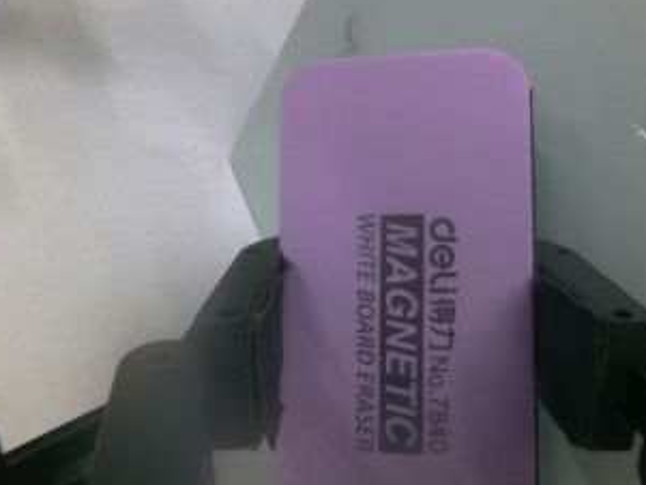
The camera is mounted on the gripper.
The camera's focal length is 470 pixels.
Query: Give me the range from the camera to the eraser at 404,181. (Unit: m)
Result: 0.085
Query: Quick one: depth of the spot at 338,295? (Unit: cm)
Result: 9.0
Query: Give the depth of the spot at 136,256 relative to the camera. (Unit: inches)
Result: 7.3
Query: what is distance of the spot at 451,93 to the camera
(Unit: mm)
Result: 83
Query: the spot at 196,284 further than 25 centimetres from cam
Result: No.
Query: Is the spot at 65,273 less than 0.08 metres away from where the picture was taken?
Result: No.
